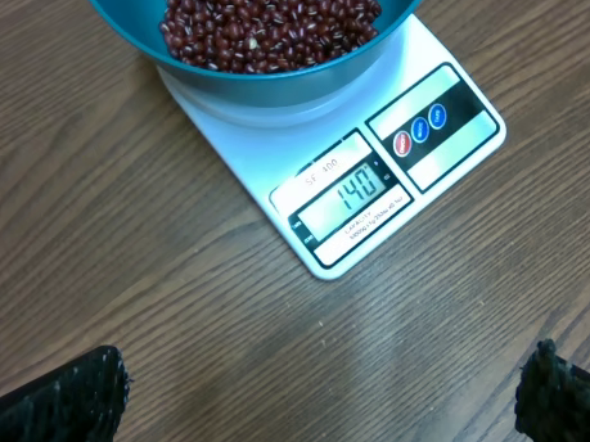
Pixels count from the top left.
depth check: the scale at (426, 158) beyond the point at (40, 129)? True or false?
false
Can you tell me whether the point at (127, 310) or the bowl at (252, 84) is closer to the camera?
the bowl at (252, 84)
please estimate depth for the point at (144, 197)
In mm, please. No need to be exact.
about 270 mm
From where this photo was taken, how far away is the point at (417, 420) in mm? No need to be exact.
about 234 mm
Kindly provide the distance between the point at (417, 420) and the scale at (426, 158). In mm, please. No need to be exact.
about 154 mm
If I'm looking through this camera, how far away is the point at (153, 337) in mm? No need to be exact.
about 253 mm
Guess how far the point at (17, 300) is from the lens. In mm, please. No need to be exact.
about 263 mm
